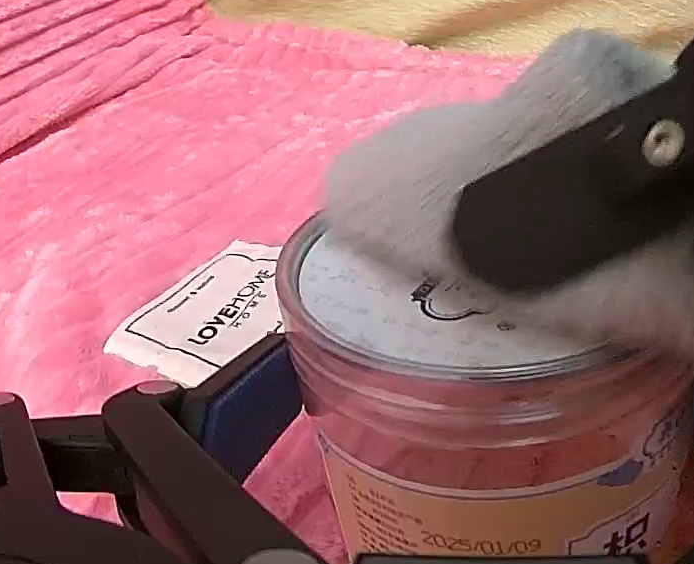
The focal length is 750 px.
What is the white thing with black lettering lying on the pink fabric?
It looks like a fabric tag or label.
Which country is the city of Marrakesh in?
Marrakesh is in Morocco.
Check whether the distance from the camera to the white printed lid at [392, 309] exceeds 2.5 inches. (Y/N)
Y
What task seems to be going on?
A robot seems to be wiping the top of a jar with a grey fluffy cloth, or moving the cloth over it.
Can you tell how far the white tag at [202, 314] is from the camera?
10.9 inches
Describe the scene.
A clear plastic jar with a printed lid and a label sits on a fluffy pink blanket, with a white fabric tag beside it. Black gripper parts reach in from the left and right, and a blurry grey fluffy item hangs over the jar's top. A strip of yellowish fabric shows at the top.
